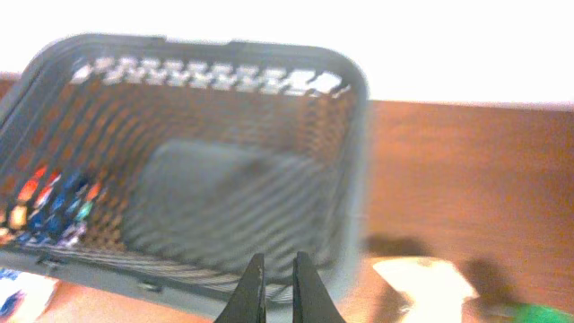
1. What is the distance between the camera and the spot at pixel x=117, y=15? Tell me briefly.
The spot at pixel x=117, y=15 has a depth from the camera of 555mm.
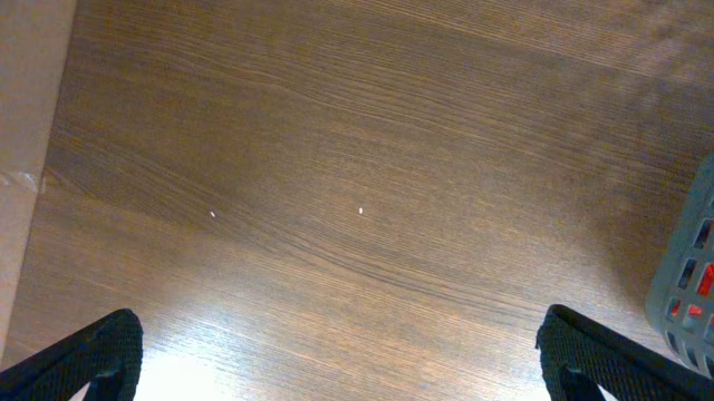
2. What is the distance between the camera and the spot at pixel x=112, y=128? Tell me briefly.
The spot at pixel x=112, y=128 has a depth from the camera of 411mm.
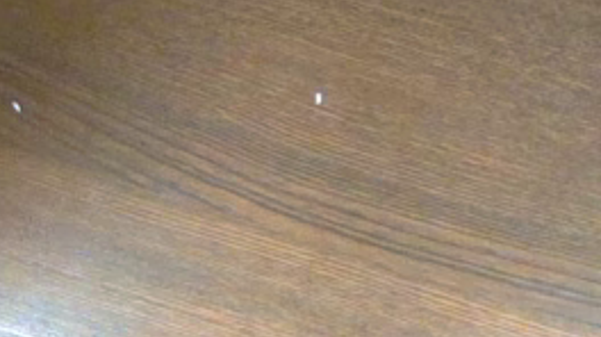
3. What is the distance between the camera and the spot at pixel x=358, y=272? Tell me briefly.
The spot at pixel x=358, y=272 has a depth from the camera of 390mm.
